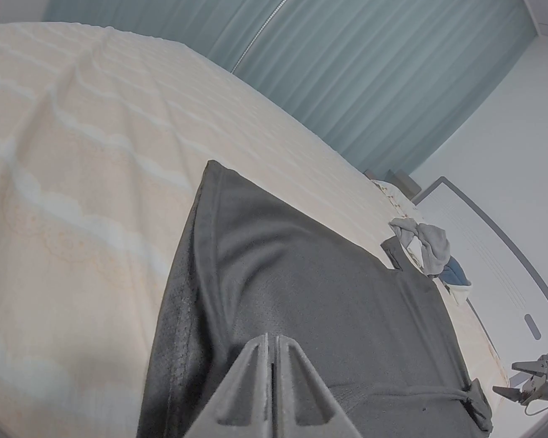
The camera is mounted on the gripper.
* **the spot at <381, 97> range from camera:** 1419 mm
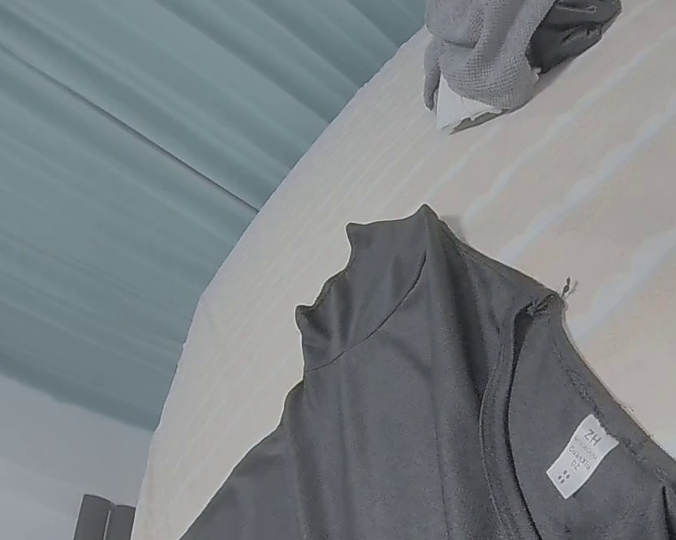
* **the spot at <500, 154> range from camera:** 328 mm
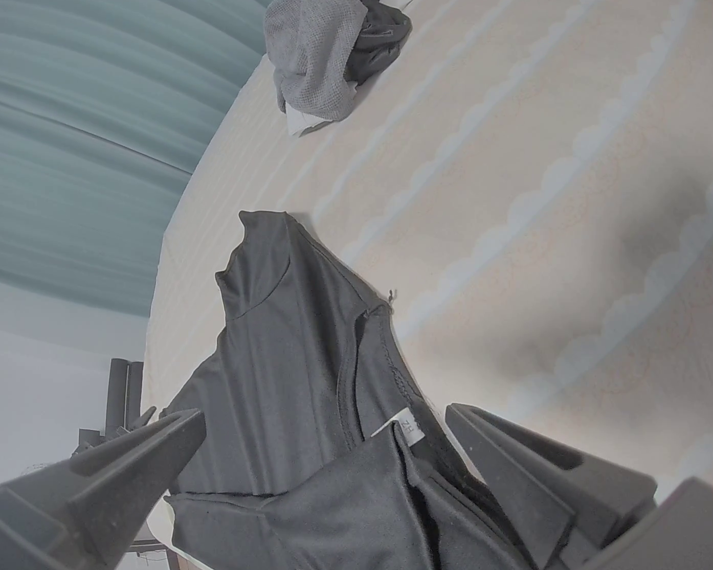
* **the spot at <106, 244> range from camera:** 1422 mm
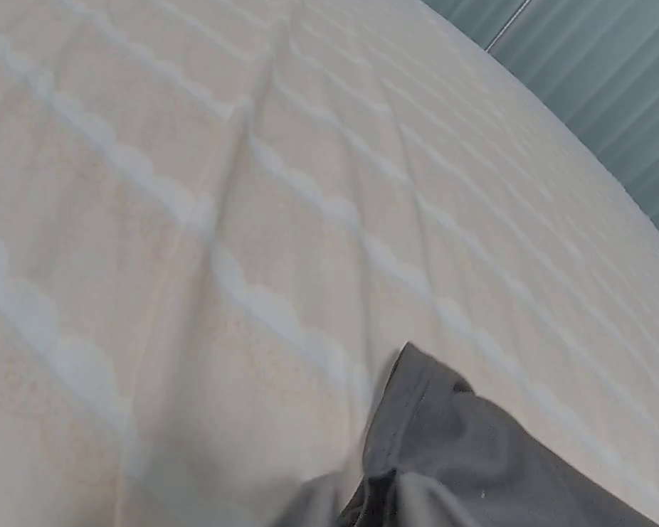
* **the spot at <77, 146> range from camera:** 154 mm
